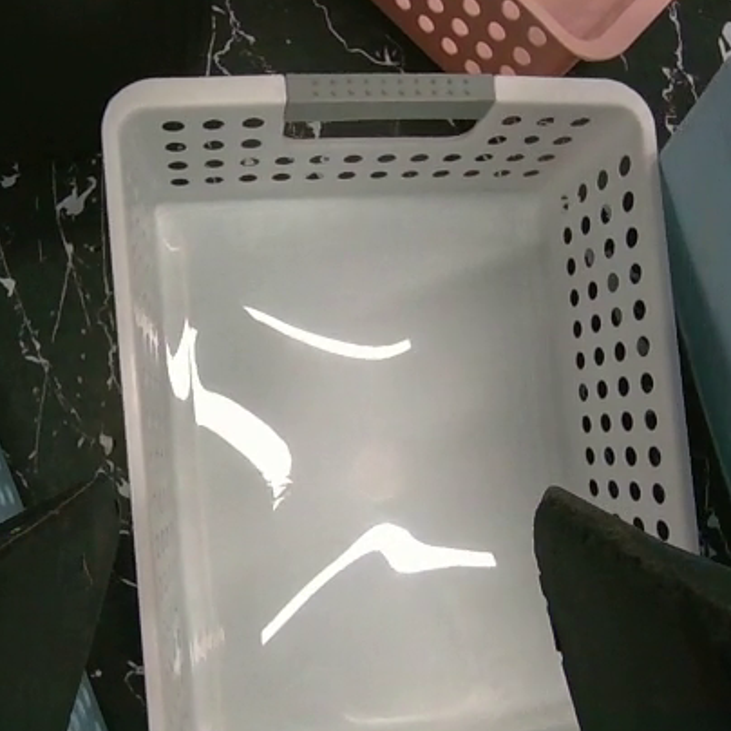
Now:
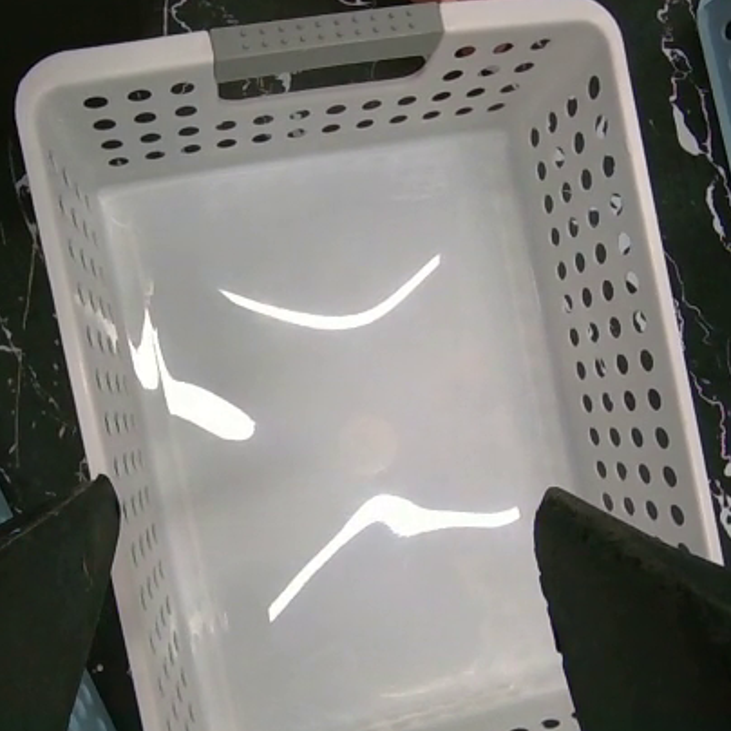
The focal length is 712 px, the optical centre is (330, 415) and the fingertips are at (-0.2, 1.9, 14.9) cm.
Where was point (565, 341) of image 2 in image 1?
[574, 395]
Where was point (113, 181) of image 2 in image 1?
[171, 199]
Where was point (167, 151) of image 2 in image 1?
[226, 177]
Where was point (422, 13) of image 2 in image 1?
[477, 82]
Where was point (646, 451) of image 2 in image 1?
[642, 505]
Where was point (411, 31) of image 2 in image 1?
[466, 97]
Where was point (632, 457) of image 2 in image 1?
[628, 509]
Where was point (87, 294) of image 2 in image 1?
[142, 297]
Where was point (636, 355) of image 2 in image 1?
[641, 414]
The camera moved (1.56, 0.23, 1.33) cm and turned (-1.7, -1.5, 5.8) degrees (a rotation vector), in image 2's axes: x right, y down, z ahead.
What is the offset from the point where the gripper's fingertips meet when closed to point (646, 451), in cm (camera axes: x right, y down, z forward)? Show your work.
Match in image 1: (642, 505)
Lens distortion: small
Corrected for the turn = (642, 505) rotated by (1.7, 1.5, -5.8) degrees = (670, 451)
Shift in x = 670 - 646 = 24 px
Pixels from centre = 670 - 330 = 340 px
Depth = (focal length · move right - pixels from centre · move ahead) / shift = (712 · 1.56 - 340 · 1.33) / 24 = (1110.72 - 452.2) / 24 = 658.52 / 24 = 27.4 cm
Right of the camera = (x - centre x) · depth / focal length = (646 - 330) · 27.4 / 712 = 12.2 cm
Down from the camera = (y - centre y) · depth / focal length = (451 - 415) · 27.4 / 712 = 1.4 cm
Offset = (right, down, depth) - fingertips = (12.2, 1.4, 27.4) - (-0.2, 1.9, 14.9) = (12.4, -0.5, 12.5) cm
Between the fingers? no
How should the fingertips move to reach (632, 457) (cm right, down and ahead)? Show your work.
Match in image 1: (628, 509)
Lens distortion: small
Corrected for the turn = (628, 509) rotated by (1.7, 1.5, -5.8) degrees = (656, 457)
Shift in x = 656 - 632 = 24 px
Pixels from centre = 656 - 330 = 326 px
Depth = (focal length · move right - pixels from centre · move ahead) / shift = (712 · 1.56 - 326 · 1.33) / 24 = (1110.72 - 433.58) / 24 = 677.14 / 24 = 28.2 cm
Right of the camera = (x - centre x) · depth / focal length = (632 - 330) · 28.2 / 712 = 12.0 cm
Down from the camera = (y - centre y) · depth / focal length = (457 - 415) · 28.2 / 712 = 1.7 cm
Offset = (right, down, depth) - fingertips = (12.0, 1.7, 28.2) - (-0.2, 1.9, 14.9) = (12.2, -0.2, 13.3) cm
Between the fingers? no
